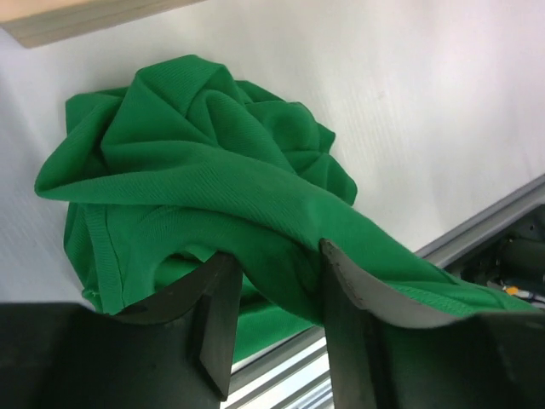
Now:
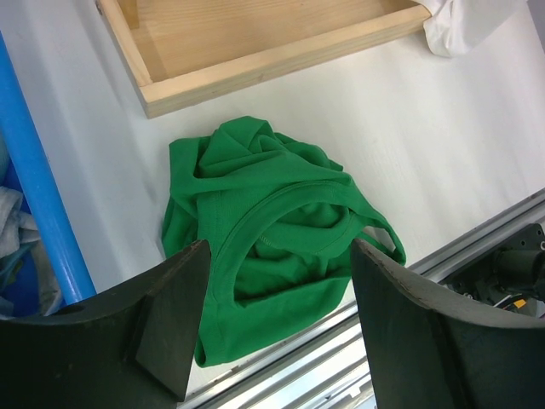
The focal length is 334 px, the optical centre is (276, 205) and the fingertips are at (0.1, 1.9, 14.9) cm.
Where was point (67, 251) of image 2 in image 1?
out of view
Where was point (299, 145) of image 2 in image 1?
[273, 105]
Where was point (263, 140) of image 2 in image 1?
[213, 99]
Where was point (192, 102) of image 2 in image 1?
[104, 23]
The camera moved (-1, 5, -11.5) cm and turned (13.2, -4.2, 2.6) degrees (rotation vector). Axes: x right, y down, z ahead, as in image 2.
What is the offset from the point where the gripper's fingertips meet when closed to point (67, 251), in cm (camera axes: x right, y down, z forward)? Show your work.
Same point in image 1: out of view, so can't triangulate
Depth by eye ~ 21.2 cm
Right of the camera ~ -13.5 cm
Down from the camera ~ 3.0 cm
From the fingertips = (right, down, depth) - fingertips = (-13.5, 3.0, 21.2) - (0.1, 1.9, 14.9) = (-13.6, 1.1, 6.3) cm
If I closed now, would that point be between the fingertips? no
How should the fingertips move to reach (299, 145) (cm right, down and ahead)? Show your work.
Same point in image 1: (273, 105)
Lens distortion: small
Without the rotation = (273, 105) rotated by (-13.2, 4.2, -2.6) degrees = (295, 184)
Disparity in y = 184 - 145 = 39 px
Pixels from centre = 184 - 205 = -21 px
Depth = (focal length * move down - pixels from centre * move ahead) / disparity = (334 * 5 - (-21) * (-11.5)) / 39 = (1670 - 241.5) / 39 = 1428.5 / 39 = 36.6 cm
Right of the camera = (x - centre x) * depth / focal length = (299 - 276) * 36.6 / 334 = 2.5 cm
Down from the camera = (y - centre y) * depth / focal length = (145 - 205) * 36.6 / 334 = -6.6 cm
From the fingertips = (right, down, depth) - fingertips = (2.5, -6.6, 36.6) - (0.1, 1.9, 14.9) = (2.4, -8.5, 21.7) cm
If I closed now, would that point be between the fingertips? no
